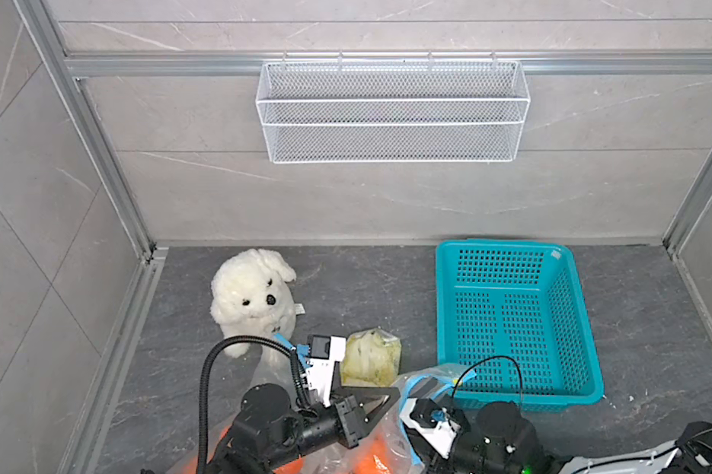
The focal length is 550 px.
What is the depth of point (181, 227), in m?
1.24
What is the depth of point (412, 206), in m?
1.20
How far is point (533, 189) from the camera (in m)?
1.16
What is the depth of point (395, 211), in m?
1.21
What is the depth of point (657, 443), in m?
0.94
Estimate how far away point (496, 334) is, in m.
1.07
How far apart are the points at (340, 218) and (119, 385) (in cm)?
55.1
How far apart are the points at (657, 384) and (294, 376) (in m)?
0.70
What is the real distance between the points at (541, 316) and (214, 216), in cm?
72.1
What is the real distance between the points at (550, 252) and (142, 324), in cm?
82.2
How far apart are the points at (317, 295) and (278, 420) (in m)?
0.54
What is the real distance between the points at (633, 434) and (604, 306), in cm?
27.8
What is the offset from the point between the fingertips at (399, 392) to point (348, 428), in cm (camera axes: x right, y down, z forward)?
-6.5, 2.9, -8.0
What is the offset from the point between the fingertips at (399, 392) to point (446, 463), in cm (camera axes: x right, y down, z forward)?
6.6, 9.9, 0.6
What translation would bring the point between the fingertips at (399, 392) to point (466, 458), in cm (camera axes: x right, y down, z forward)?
9.1, 8.7, -0.9
